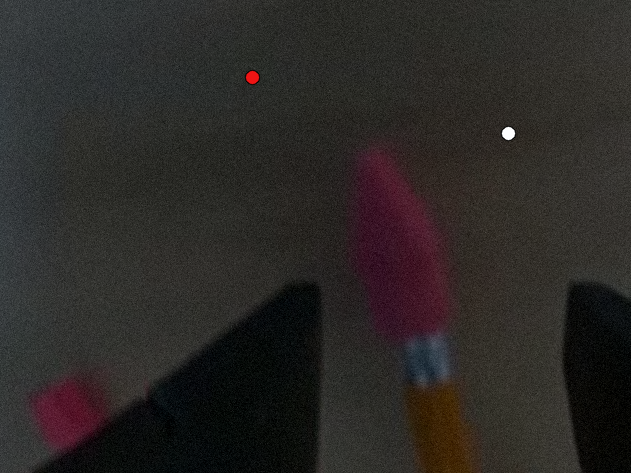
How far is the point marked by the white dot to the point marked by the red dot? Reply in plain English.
Roughly 0.035 meters in a straight line.
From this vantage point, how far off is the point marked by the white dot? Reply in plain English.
The depth is 0.121 meters.
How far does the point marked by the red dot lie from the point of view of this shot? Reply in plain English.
About 0.121 meters.
